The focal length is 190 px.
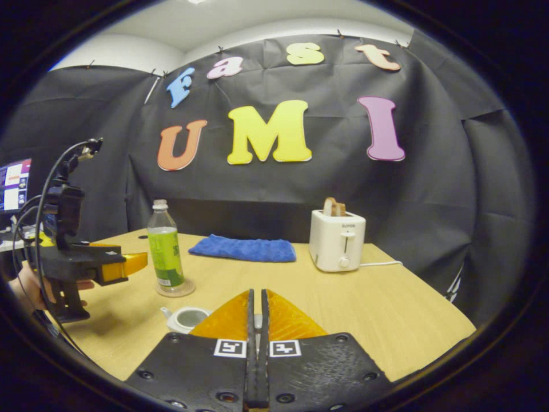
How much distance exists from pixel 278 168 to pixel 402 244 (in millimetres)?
610

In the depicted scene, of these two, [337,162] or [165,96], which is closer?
[337,162]

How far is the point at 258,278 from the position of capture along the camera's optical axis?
0.420 metres

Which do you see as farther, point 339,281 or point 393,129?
point 393,129

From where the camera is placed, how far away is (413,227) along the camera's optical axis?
553 millimetres

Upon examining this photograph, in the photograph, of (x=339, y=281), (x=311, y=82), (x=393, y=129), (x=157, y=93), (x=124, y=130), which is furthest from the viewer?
(x=157, y=93)

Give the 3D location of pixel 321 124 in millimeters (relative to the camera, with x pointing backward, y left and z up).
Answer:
(-646, -193, 368)

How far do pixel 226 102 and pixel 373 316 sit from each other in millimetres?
1076

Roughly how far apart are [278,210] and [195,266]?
0.390 metres

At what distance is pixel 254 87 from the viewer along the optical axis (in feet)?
2.412

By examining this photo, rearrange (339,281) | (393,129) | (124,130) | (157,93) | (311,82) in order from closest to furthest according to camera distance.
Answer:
(339,281)
(393,129)
(311,82)
(124,130)
(157,93)

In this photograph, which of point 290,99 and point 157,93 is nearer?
point 290,99

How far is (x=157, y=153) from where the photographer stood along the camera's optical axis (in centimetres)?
86.8

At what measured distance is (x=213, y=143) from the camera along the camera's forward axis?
30.98 inches

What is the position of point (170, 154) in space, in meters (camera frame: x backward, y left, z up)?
(-0.844, 0.564, 0.328)

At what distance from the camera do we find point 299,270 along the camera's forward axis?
476 millimetres

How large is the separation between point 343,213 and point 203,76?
3.956 ft

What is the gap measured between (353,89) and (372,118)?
20.3 centimetres

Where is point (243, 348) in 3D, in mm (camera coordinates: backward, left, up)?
(-58, 12, -75)

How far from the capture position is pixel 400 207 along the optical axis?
1.886 feet

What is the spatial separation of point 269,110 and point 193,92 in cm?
58.4

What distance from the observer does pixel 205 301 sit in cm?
29.2

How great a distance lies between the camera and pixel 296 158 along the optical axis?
2.263 feet
